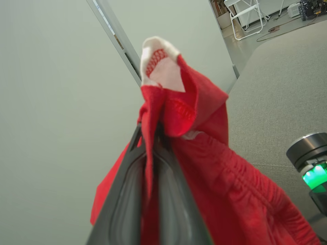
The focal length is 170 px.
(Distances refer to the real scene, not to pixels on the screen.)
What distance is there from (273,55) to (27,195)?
3.755 ft

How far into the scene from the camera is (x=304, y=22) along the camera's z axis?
2.39 meters

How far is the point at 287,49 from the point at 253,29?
3098mm

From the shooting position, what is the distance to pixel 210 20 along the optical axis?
4.109 ft

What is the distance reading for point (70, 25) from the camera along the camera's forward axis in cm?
51.1

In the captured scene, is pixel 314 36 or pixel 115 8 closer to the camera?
pixel 115 8

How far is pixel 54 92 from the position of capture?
0.47 meters

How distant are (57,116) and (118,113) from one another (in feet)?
0.73

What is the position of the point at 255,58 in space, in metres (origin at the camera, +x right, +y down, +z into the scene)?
(0.510, -0.357, 0.957)

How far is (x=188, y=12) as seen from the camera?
105.2cm

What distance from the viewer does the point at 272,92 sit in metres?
0.59

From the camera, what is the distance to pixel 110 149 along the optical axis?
1.956 ft

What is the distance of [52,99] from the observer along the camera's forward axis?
46.0 cm

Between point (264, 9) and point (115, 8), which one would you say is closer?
point (115, 8)

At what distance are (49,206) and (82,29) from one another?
0.59 meters

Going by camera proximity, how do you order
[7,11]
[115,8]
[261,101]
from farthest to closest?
1. [115,8]
2. [261,101]
3. [7,11]

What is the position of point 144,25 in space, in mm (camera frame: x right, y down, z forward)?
(-88, -467, 766)
